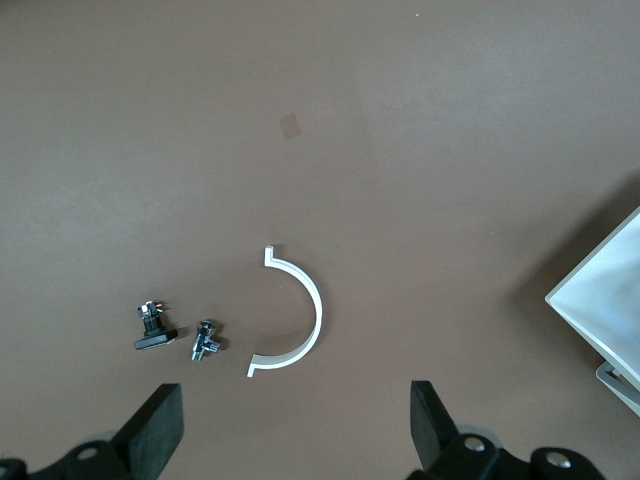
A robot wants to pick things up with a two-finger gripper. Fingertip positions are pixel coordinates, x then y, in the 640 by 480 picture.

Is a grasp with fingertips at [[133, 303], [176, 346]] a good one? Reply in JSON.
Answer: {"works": true}

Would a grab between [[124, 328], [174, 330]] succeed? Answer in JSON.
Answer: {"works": false, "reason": "slips"}

